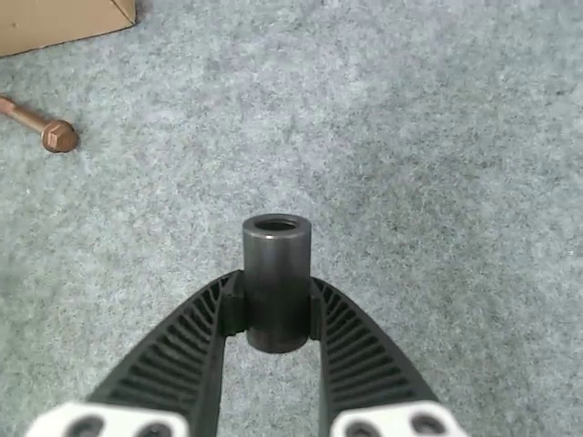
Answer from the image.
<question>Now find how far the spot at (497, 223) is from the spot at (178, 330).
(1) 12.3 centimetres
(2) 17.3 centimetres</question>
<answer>2</answer>
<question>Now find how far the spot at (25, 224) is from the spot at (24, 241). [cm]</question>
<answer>1.1 centimetres</answer>
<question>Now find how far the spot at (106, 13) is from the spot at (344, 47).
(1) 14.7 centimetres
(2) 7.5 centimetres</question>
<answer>1</answer>
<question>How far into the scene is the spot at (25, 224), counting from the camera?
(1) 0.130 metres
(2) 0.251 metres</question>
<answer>2</answer>
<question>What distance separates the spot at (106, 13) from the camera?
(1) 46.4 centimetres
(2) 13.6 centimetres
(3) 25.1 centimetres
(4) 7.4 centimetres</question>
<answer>3</answer>
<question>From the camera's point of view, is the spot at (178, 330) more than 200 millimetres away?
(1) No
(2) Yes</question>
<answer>1</answer>
